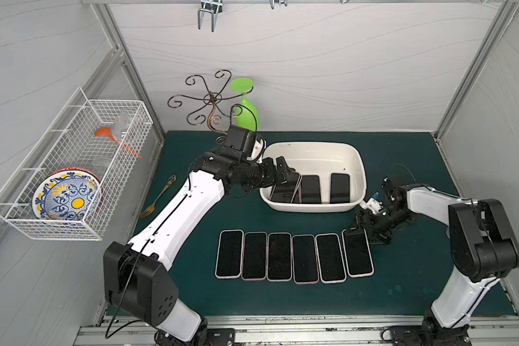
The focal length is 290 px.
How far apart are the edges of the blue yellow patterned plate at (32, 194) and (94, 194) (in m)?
0.104
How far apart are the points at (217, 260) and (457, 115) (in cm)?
104.1
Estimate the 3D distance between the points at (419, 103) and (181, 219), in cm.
102.7
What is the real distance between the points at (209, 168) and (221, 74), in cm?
49.4
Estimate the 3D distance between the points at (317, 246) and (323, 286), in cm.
11.7
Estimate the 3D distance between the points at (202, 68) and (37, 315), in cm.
80.9
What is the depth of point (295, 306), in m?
0.834
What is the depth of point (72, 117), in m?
0.723
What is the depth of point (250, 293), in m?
0.849
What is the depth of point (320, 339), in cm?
76.6
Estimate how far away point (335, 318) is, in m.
0.820
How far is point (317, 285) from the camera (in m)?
0.847
